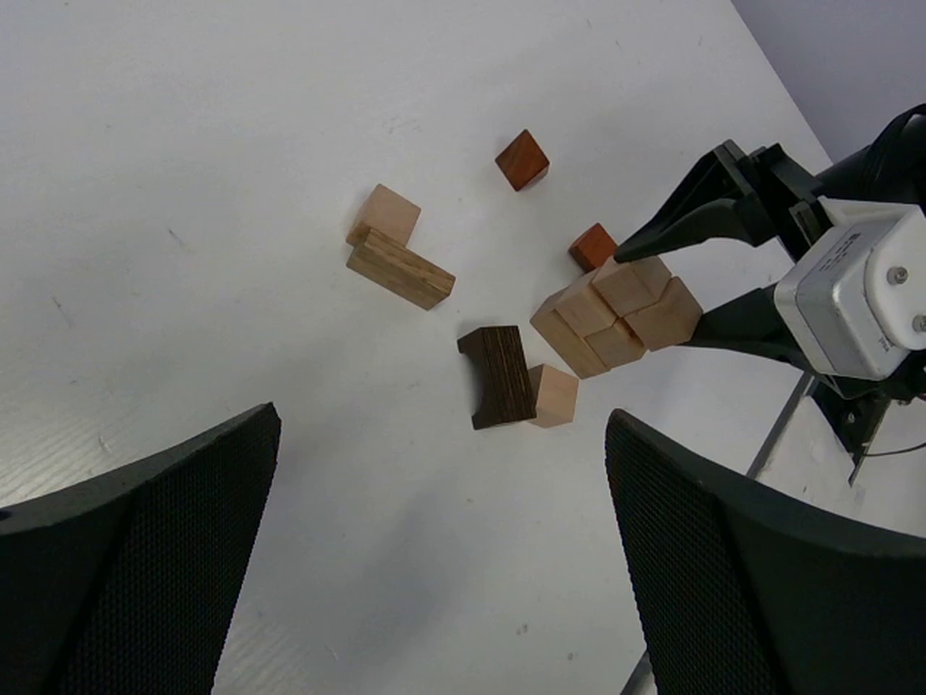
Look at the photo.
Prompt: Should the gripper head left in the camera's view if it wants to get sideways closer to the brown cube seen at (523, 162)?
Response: no

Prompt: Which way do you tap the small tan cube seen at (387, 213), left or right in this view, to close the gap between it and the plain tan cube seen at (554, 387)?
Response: right

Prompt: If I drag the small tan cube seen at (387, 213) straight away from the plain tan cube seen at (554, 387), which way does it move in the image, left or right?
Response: left

